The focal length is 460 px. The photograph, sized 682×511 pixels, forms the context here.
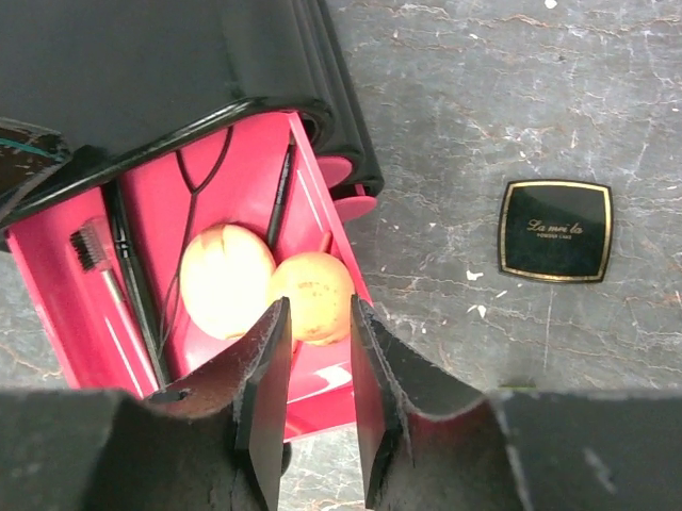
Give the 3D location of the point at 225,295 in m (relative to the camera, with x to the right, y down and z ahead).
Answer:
(-0.058, 0.020, 0.230)

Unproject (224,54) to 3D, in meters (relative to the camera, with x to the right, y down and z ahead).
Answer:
(-0.048, -0.082, 0.186)

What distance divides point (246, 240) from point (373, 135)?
0.563 feet

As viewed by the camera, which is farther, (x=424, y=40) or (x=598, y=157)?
(x=424, y=40)

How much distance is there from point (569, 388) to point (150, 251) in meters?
0.273

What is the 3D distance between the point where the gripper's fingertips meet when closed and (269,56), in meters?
0.108

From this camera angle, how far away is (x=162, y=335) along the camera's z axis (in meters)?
0.254

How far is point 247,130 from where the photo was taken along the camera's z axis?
23.2cm

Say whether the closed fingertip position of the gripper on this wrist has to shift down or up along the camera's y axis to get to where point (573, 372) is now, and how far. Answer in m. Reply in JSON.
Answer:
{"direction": "down", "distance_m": 0.058}

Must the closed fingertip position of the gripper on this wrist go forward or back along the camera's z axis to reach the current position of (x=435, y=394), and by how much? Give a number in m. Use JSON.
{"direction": "back", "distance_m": 0.074}

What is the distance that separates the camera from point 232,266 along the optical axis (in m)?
0.228

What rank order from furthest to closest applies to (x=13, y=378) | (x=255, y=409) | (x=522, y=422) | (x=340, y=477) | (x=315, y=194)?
(x=13, y=378), (x=340, y=477), (x=315, y=194), (x=255, y=409), (x=522, y=422)

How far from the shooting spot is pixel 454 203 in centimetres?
33.5

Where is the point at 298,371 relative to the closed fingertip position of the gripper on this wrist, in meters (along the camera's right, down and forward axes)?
(-0.015, 0.042, 0.085)

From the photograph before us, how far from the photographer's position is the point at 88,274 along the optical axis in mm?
259

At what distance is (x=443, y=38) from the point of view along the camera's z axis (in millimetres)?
352

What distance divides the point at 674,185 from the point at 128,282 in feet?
1.105

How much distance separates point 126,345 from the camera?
26.0cm

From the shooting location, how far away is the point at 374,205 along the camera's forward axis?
1.064 ft

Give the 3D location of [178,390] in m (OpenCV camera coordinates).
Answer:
(-0.027, 0.023, 0.076)

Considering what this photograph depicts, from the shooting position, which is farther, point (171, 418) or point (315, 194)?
point (315, 194)

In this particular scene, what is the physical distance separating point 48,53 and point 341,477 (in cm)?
31.7

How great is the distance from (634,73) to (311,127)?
9.43 inches

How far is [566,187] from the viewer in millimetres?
298

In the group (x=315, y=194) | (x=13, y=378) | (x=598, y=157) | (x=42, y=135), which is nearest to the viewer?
(x=42, y=135)

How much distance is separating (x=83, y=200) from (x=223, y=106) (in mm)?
123

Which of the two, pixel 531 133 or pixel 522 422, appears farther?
pixel 531 133
